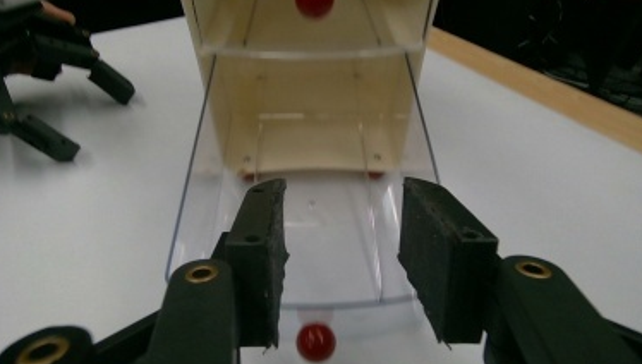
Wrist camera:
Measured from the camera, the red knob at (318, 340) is 15.7 centimetres away.
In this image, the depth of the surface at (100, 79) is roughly 33.8 centimetres.
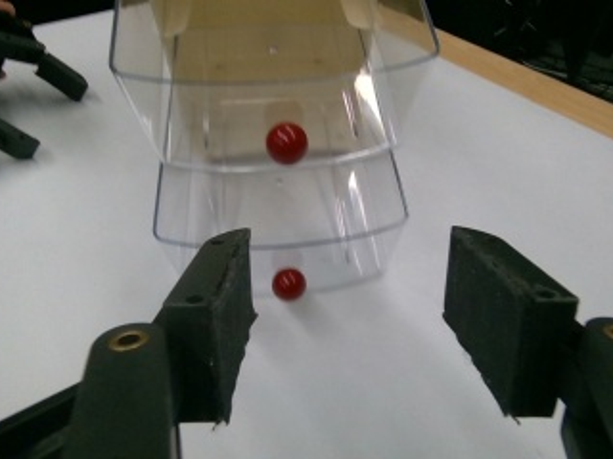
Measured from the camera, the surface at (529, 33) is 183.7 centimetres away.
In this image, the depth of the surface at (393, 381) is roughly 20.7 centimetres.
